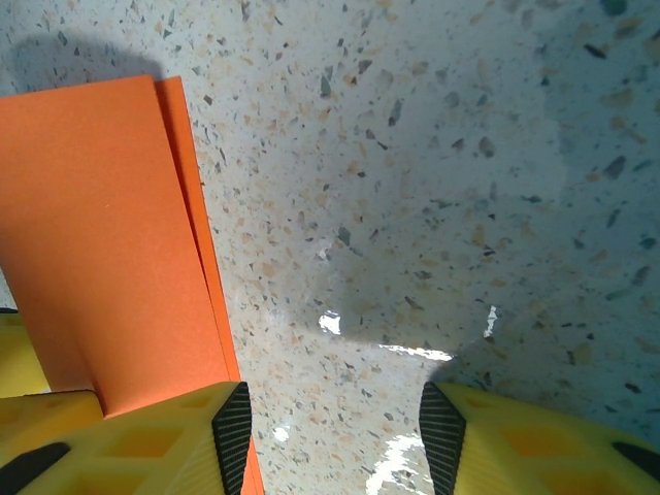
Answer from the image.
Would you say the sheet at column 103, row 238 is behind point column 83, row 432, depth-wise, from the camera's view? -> yes
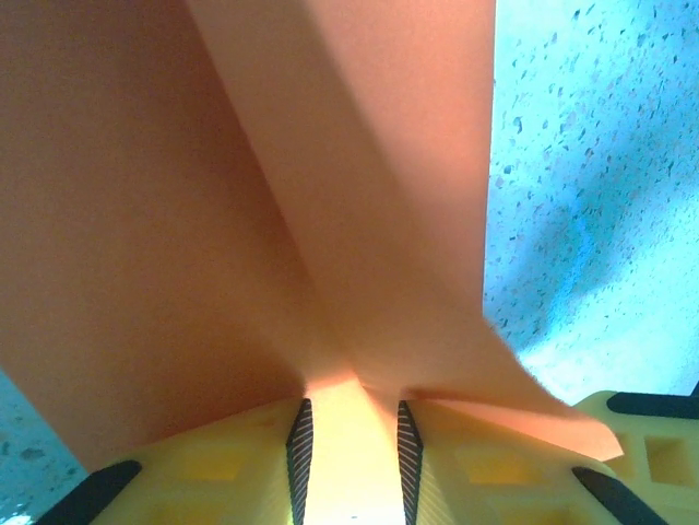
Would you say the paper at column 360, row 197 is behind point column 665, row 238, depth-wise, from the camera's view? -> no
